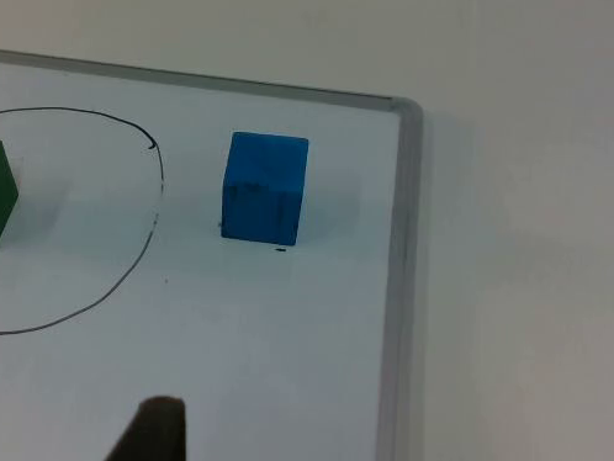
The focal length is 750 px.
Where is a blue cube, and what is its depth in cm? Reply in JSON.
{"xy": [266, 164], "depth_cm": 45.9}
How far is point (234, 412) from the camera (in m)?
0.406
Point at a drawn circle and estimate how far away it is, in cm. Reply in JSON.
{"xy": [116, 138], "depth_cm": 55.2}
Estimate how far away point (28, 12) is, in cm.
66.8
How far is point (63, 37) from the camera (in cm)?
64.4
